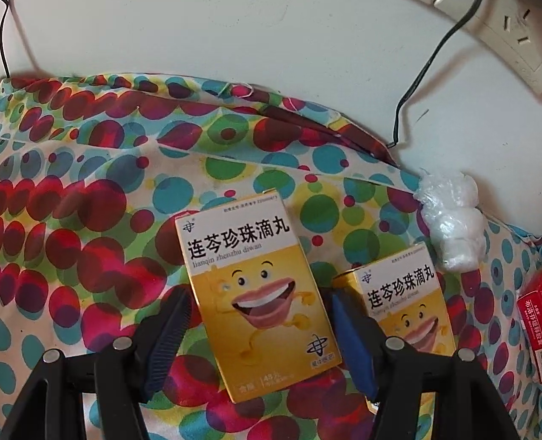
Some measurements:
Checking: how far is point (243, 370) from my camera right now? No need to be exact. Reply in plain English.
I'd say 9 cm.
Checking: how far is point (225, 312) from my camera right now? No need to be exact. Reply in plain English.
I'd say 10 cm.
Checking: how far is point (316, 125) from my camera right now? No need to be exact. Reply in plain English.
I'd say 17 cm.
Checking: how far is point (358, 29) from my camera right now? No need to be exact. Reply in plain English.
I'd say 11 cm.
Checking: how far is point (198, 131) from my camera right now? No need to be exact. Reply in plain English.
I'd say 15 cm.
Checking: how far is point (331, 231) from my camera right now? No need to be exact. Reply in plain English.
I'd say 15 cm.
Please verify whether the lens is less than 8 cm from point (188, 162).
No
